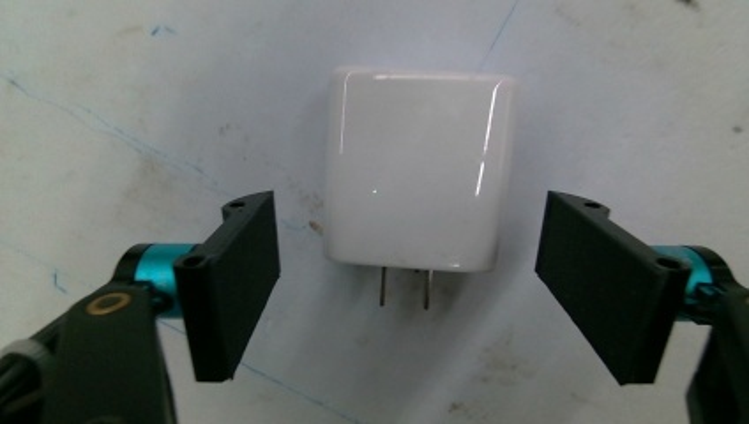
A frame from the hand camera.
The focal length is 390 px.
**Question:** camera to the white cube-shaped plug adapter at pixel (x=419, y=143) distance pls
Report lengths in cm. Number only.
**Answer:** 9.6

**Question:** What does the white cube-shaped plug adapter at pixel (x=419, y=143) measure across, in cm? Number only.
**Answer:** 4.6

